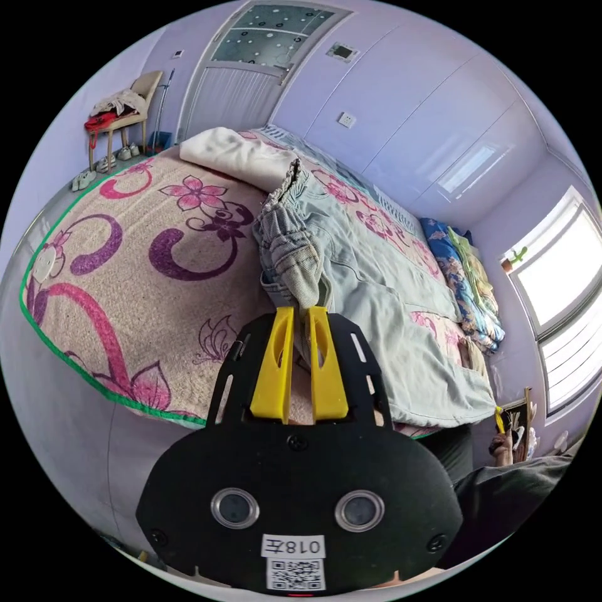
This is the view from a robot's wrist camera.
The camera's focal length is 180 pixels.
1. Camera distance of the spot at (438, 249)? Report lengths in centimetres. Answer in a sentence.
Seen from the camera, the spot at (438, 249) lies at a depth of 124 centimetres.
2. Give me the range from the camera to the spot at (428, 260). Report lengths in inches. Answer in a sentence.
From where the picture was taken, the spot at (428, 260) is about 41 inches away.
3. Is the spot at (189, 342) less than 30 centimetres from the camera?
yes
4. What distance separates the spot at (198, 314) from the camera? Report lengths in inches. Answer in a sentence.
In this image, the depth of the spot at (198, 314) is roughly 9 inches.
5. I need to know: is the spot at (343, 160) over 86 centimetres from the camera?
yes
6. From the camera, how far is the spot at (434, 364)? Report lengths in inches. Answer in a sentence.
The camera is separated from the spot at (434, 364) by 18 inches.
